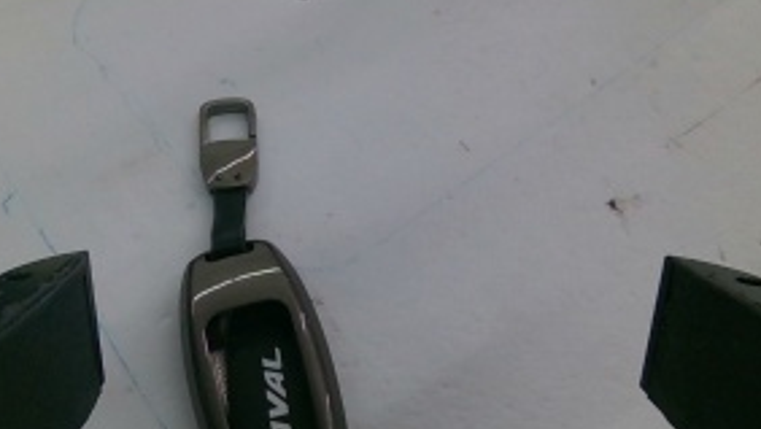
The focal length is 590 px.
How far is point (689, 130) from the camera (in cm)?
22.6
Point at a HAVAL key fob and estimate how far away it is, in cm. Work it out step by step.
Position in the image: (260, 362)
Edge pixels: (185, 341), (311, 310)
Span in the image = sqrt((311 - 185)^2 + (341 - 310)^2) = 130 px
Physical span: about 3.7 cm
Distance = focal length * physical span / span in the image = 590 * 3.7 / 130 = 16.8 cm
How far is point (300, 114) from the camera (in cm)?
22.7
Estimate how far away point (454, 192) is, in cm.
21.1
